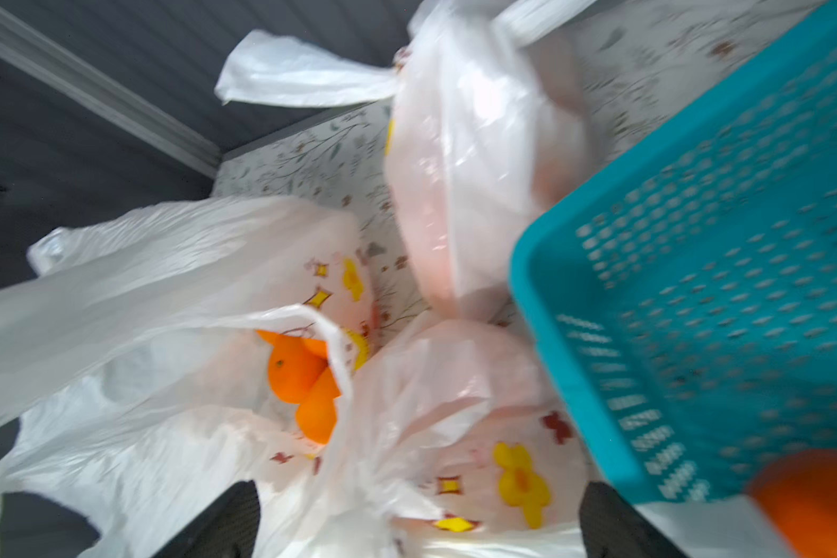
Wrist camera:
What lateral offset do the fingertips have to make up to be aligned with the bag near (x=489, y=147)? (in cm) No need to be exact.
right: 4 centimeters

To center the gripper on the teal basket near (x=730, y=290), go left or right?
right

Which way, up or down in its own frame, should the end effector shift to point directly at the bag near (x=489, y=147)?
up

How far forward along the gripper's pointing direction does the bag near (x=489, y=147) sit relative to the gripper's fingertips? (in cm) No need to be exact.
18 centimeters

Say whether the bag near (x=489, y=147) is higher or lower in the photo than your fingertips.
higher

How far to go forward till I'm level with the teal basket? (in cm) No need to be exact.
16 centimeters

